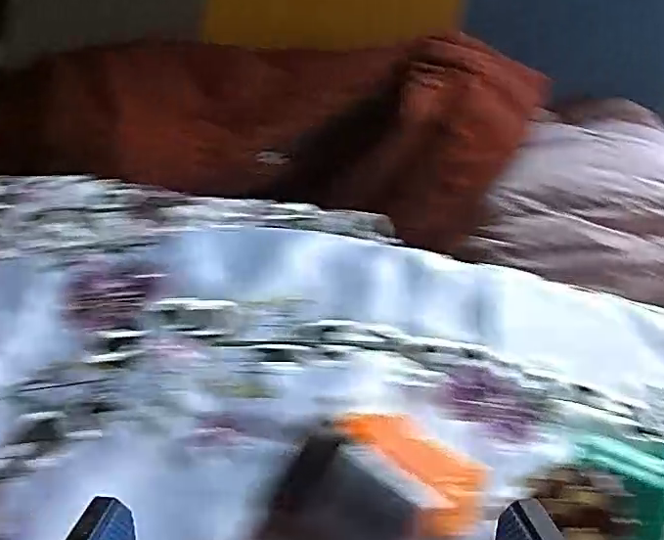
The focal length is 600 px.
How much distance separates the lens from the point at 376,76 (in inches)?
26.80

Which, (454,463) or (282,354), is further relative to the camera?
(282,354)

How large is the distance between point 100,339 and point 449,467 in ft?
0.648

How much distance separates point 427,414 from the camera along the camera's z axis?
0.308 m

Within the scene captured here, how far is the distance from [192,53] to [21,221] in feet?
1.562

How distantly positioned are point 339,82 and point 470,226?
0.234 metres

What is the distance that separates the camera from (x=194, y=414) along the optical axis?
0.281 meters

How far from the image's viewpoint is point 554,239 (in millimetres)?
547

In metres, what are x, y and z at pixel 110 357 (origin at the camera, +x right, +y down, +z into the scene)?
(-0.119, 0.045, 0.304)

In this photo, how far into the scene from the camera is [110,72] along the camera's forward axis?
2.351 feet

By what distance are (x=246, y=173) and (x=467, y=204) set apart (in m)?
0.227

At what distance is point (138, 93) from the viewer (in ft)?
2.263

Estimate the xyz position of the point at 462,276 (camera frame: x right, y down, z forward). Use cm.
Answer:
(9.1, 0.4, 41.8)

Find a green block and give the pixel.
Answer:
(640,479)

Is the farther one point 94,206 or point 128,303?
point 94,206

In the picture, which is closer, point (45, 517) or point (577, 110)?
point (45, 517)

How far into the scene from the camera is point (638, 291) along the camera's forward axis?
502mm

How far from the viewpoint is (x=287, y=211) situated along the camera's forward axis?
1.525 ft
